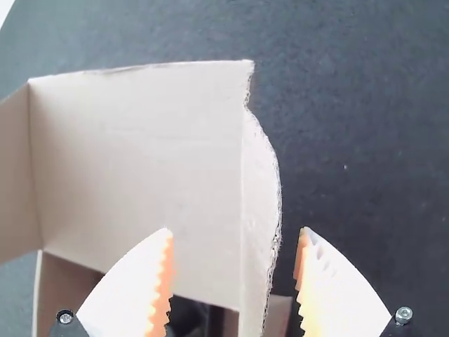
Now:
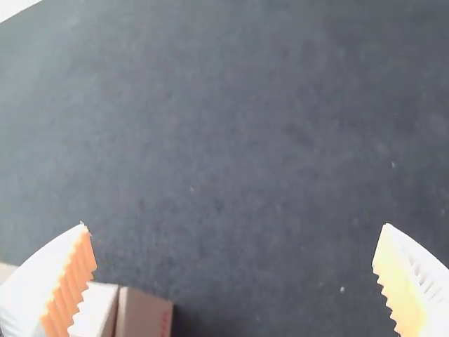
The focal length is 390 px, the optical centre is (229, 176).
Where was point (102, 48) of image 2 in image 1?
out of view
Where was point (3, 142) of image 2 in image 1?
[78, 47]
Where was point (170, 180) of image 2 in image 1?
[317, 146]
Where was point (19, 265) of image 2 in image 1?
[88, 216]
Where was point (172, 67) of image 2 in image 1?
out of view
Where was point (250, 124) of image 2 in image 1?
[423, 96]
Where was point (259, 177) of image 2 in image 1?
[429, 171]
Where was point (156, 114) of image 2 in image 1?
[302, 48]
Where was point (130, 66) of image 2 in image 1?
out of view
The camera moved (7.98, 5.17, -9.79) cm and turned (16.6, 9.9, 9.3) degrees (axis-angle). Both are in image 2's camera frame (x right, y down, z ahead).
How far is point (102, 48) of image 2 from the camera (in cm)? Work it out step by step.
Match in image 1: out of view, so can't triangulate
Depth ≈ 53.9 cm
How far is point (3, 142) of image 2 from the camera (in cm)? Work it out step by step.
Match in image 1: (78, 47)
Lens distortion: too large to triangulate
Depth ≈ 50.9 cm
